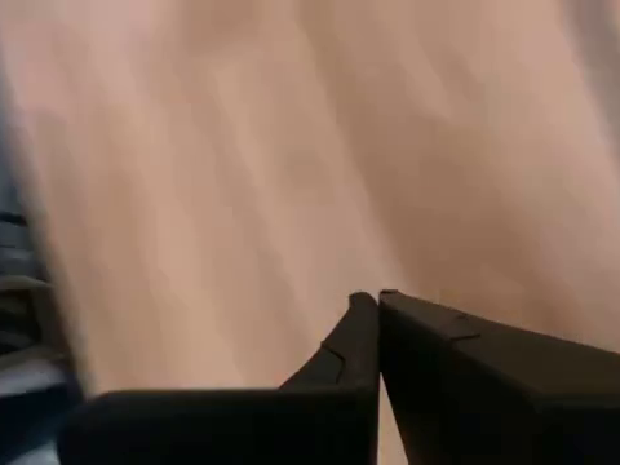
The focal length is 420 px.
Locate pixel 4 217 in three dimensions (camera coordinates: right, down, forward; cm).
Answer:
(-18.5, -0.9, 26.4)

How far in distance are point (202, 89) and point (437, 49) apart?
0.115 metres

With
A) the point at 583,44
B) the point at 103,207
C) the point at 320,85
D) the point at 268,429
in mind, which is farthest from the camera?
the point at 103,207

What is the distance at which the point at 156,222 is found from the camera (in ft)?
0.732

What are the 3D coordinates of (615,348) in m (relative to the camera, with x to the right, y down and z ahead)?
(0.107, 0.040, 0.138)

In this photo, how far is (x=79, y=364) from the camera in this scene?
24.6cm

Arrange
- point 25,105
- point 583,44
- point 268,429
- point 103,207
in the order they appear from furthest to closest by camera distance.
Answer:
point 25,105, point 103,207, point 583,44, point 268,429

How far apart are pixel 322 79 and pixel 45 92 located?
0.591 feet

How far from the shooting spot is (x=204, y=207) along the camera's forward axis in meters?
0.211

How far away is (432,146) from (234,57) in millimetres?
106

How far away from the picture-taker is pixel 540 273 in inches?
5.82

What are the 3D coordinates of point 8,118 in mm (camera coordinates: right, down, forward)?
(-189, -72, 273)

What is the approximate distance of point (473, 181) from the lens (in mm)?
158

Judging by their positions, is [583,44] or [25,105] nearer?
[583,44]

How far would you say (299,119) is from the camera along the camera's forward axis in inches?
7.44

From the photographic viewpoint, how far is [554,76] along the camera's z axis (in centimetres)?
14.6

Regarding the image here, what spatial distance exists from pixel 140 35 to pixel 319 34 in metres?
0.105

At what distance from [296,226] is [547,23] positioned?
126 millimetres

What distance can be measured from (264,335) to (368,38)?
0.140 m

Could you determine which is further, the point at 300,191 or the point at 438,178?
the point at 300,191

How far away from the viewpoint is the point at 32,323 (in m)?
0.233

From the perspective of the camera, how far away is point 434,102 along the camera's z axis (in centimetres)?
16.4

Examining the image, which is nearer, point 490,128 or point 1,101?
point 490,128
